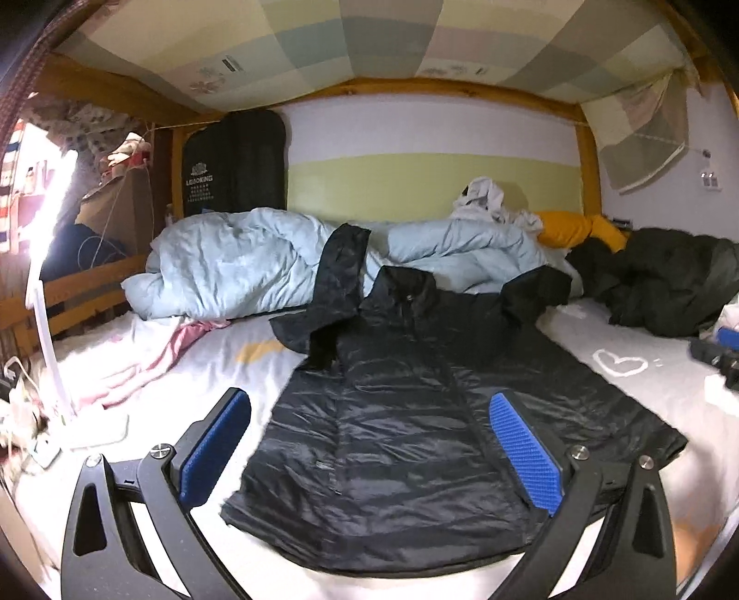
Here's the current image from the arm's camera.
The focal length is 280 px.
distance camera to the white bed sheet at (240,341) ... 26 inches.
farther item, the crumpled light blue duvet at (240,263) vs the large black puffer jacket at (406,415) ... The crumpled light blue duvet.
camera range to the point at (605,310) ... 25 inches.
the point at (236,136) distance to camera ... 38 inches.
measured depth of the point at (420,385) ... 16 inches.
